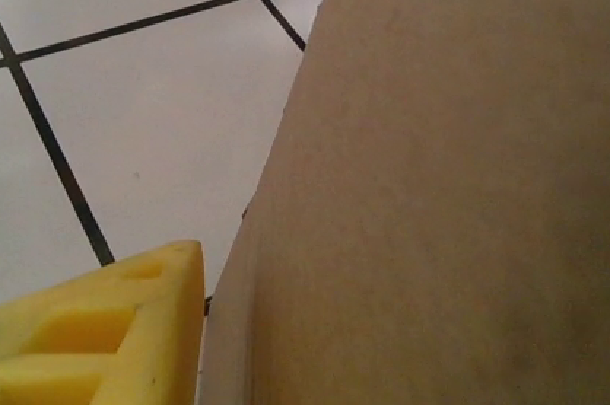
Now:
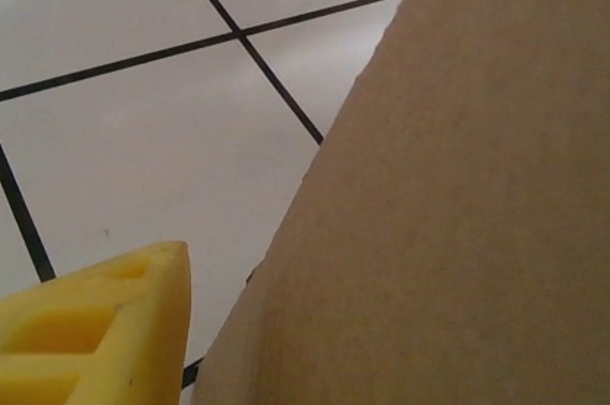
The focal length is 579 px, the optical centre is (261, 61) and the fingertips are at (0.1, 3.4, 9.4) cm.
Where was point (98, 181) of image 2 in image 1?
[131, 130]
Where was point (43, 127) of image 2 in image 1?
[77, 81]
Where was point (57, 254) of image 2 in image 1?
[96, 200]
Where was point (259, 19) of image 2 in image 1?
out of view
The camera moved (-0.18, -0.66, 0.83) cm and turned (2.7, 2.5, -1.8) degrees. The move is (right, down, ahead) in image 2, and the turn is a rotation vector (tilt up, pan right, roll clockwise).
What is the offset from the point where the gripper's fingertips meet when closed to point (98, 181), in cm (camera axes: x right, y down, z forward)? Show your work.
Same point in image 1: (131, 130)
Lens distortion: small
With the camera's turn undone = (131, 130) rotated by (-2.7, -2.5, 1.8) degrees = (101, 154)
Parallax in y = 154 - 181 = -27 px
Pixels from centre = 154 - 61 = 93 px
Depth = (focal length * move down - pixels from centre * move ahead) / parallax = (579 * (-0.66) - 93 * 0.83) / (-27) = (-382.14 - 77.19) / (-27) = -459.33 / (-27) = 17.0 cm
Right of the camera = (x - centre x) * depth / focal length = (98 - 261) * 17.0 / 579 = -4.8 cm
Down from the camera = (y - centre y) * depth / focal length = (181 - 61) * 17.0 / 579 = 3.5 cm
From the fingertips = (right, down, depth) - fingertips = (-4.8, 3.5, 17.0) - (0.1, 3.4, 9.4) = (-4.9, 0.1, 7.6) cm
If I closed now, would that point be between the fingertips? no
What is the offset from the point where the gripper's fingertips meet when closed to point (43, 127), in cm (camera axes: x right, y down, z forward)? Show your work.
Same point in image 1: (77, 81)
Lens distortion: small
With the camera's turn undone = (77, 81) rotated by (-2.7, -2.5, 1.8) degrees = (47, 103)
Parallax in y = 103 - 127 = -24 px
Pixels from centre = 103 - 61 = 42 px
Depth = (focal length * move down - pixels from centre * move ahead) / parallax = (579 * (-0.66) - 42 * 0.83) / (-24) = (-382.14 - 34.86) / (-24) = -417 / (-24) = 17.4 cm
Right of the camera = (x - centre x) * depth / focal length = (43 - 261) * 17.4 / 579 = -6.6 cm
Down from the camera = (y - centre y) * depth / focal length = (127 - 61) * 17.4 / 579 = 2.0 cm
From the fingertips = (right, down, depth) - fingertips = (-6.6, 2.0, 17.4) - (0.1, 3.4, 9.4) = (-6.7, -1.4, 8.0) cm
If I closed now, would that point be between the fingertips? no
